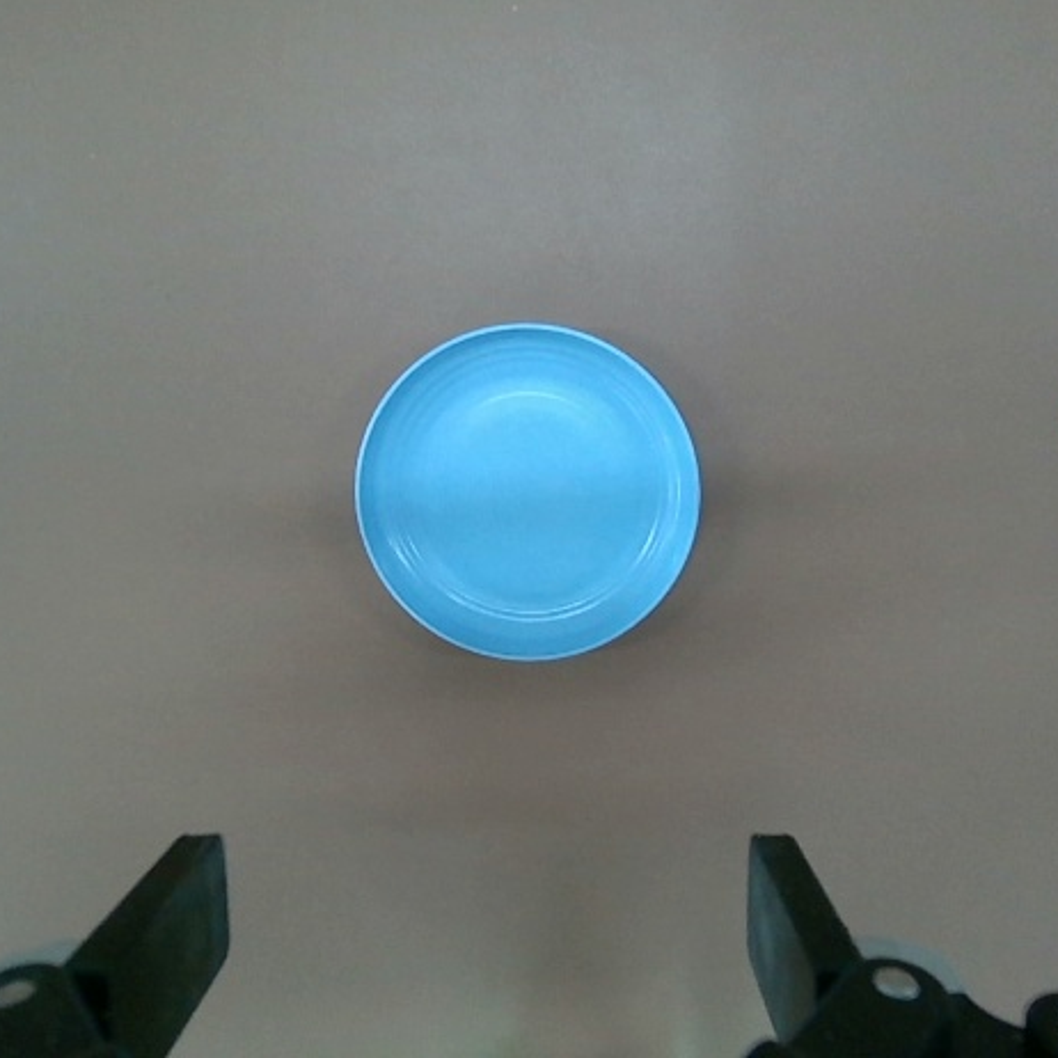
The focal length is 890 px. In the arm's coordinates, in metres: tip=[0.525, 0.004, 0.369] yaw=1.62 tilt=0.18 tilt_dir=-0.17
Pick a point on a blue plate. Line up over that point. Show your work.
Blue plate: at (525, 475)
Spot straight below the gripper: (551, 459)
Error right in the image ≈ -0.015 m
Error up in the image ≈ -0.008 m
Image right, in the arm's axes = (cos(yaw), sin(yaw)) = (cos(1.62), sin(1.62)) = (-0.049, 0.999)
Image up, in the arm's axes = (-sin(yaw), cos(yaw)) = (-0.999, -0.049)
Move = error right × image right + error up × image up = -0.015 × (-0.049, 0.999) + (-0.008) × (-0.999, -0.049) = (0.009, -0.015) m
Target = tip + move = (0.525, 0.004) + (0.009, -0.015) = (0.534, -0.011) m
Distance to move = √(0.009² + (-0.015)²) = 0.017 m
Lined up before moving (within 0.02 m)? 0.017 < 0.02, so yes
